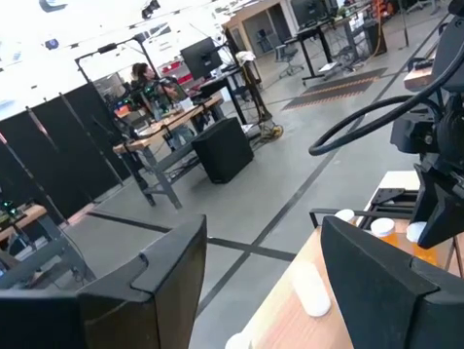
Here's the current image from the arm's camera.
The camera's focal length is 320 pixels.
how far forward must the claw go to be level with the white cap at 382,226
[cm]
23.5 centimeters

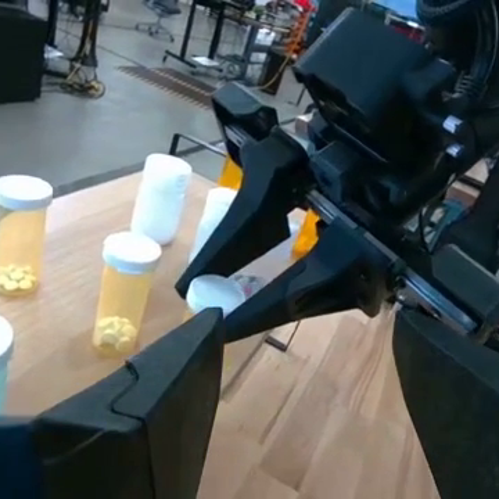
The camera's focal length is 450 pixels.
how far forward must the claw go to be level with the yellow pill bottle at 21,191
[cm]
12.3 centimeters

